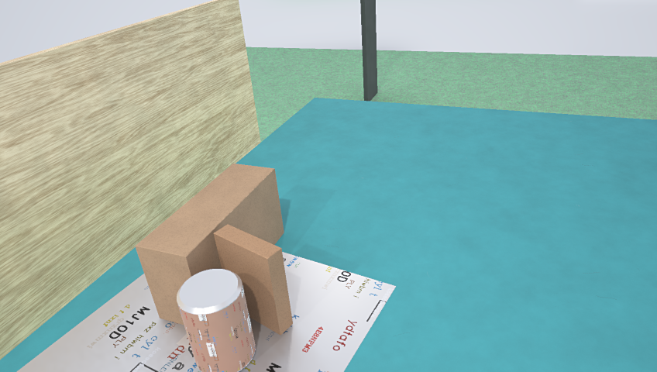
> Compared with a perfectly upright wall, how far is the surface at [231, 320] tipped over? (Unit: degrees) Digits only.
0
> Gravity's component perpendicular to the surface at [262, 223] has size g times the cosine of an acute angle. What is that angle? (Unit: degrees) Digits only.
90
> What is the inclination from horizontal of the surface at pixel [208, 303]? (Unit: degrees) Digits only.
1
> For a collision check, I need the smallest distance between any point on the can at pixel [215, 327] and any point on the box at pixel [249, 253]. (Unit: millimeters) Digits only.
24
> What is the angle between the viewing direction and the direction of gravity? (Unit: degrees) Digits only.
60
